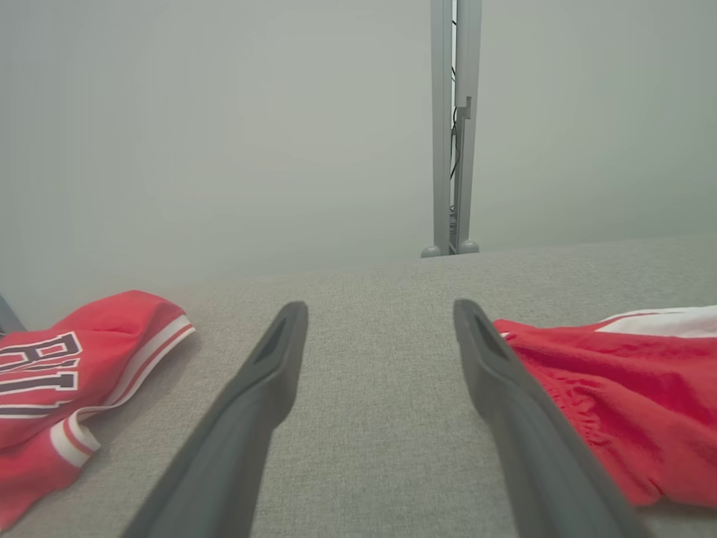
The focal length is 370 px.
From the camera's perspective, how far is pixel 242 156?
649 mm

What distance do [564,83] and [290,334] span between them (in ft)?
2.218

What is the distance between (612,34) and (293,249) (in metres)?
0.642

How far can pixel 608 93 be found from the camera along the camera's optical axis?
0.576 metres

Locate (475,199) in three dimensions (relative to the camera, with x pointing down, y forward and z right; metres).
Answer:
(-0.130, 0.680, 0.220)

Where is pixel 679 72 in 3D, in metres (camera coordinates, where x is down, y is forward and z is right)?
(-0.324, 0.552, 0.522)

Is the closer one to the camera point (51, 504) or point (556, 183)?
point (51, 504)

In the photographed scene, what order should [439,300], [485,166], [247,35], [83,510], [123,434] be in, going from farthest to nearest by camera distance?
[485,166] > [247,35] > [439,300] > [123,434] > [83,510]

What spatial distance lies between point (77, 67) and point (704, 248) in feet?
2.949

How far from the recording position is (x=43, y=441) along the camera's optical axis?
8.41 inches

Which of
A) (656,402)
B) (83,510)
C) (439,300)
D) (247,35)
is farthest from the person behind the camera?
(247,35)

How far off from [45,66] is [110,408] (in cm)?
61.3

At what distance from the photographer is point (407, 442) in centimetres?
21.3

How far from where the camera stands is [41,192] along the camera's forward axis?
694mm

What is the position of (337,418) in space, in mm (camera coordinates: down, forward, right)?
(98, 236, -13)

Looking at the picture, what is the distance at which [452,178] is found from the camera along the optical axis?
26.18 inches

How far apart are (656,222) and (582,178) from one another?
7.79 inches

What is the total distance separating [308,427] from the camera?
23.4 cm

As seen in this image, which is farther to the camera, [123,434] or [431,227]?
[431,227]

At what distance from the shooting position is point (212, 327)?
35.2cm

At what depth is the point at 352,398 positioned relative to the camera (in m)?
0.249

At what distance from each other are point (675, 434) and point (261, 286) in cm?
37.5
